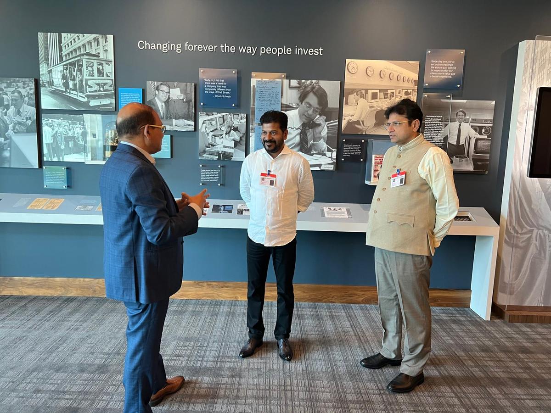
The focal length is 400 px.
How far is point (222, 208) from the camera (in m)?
3.582
